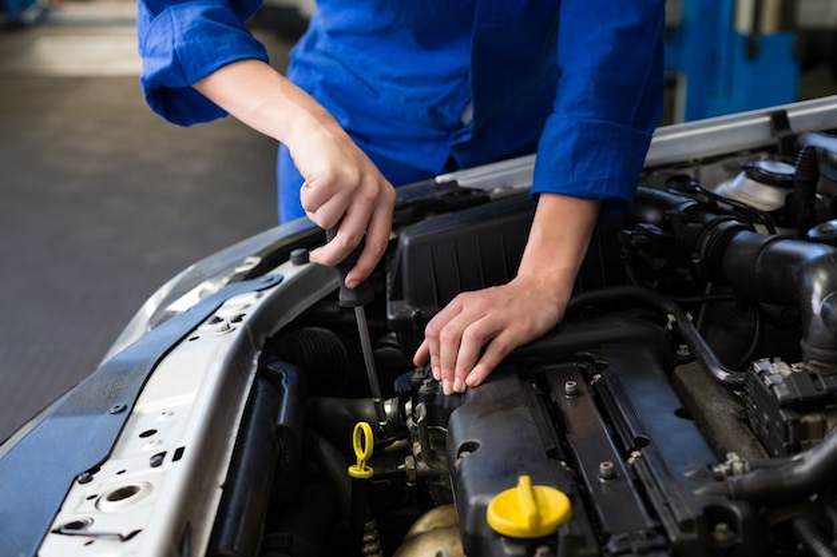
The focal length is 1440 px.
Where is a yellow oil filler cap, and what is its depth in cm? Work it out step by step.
Position in the image: (528, 510)
Edges: (487, 514), (571, 506)
Apparent size = √((571 - 487)² + (514 - 506)²) = 84 px
True size ≈ 6.0 cm
Depth = focal length · true size / apparent size = 1440 · 6.0 / 84 = 102.9 cm
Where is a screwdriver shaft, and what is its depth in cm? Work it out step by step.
Position in the image: (371, 365)
Edges: (357, 306), (383, 426)
Apparent size = √((383 - 357)² + (426 - 306)²) = 123 px
True size ≈ 11.3 cm
Depth = focal length · true size / apparent size = 1440 · 11.3 / 123 = 132.3 cm
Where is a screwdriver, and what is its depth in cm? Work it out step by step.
Position in the image: (360, 315)
Edges: (338, 225), (384, 430)
Apparent size = √((384 - 338)² + (430 - 225)²) = 210 px
True size ≈ 18.7 cm
Depth = focal length · true size / apparent size = 1440 · 18.7 / 210 = 128.2 cm
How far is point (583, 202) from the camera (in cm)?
135.7
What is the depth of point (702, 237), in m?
1.330
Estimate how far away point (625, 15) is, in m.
1.370
